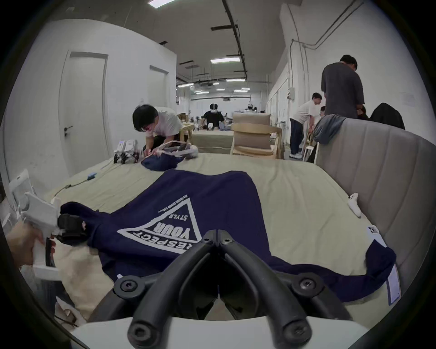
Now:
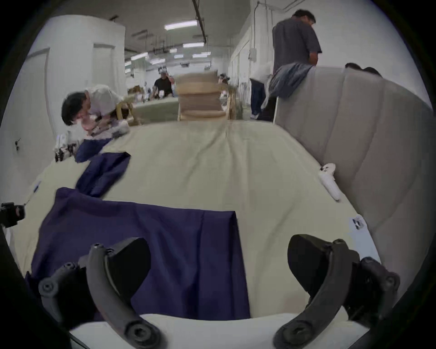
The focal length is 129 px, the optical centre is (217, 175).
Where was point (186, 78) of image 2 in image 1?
[242, 118]
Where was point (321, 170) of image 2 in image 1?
[349, 198]
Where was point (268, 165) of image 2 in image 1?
[314, 194]
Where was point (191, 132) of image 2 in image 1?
[255, 166]
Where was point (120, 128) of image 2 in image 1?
[192, 152]
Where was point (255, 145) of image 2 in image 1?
[304, 180]
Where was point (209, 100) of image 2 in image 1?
[260, 140]
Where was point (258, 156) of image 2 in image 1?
[307, 188]
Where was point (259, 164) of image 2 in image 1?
[308, 193]
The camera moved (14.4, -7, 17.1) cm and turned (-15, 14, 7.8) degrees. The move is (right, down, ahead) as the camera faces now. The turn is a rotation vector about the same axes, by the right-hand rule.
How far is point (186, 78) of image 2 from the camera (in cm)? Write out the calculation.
Match in image 1: (242, 118)
Lens distortion: too large to triangulate
Depth ≈ 83.9 cm
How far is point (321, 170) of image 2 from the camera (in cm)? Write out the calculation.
Match in image 1: (349, 198)
Lens distortion: too large to triangulate
Depth ≈ 34.6 cm
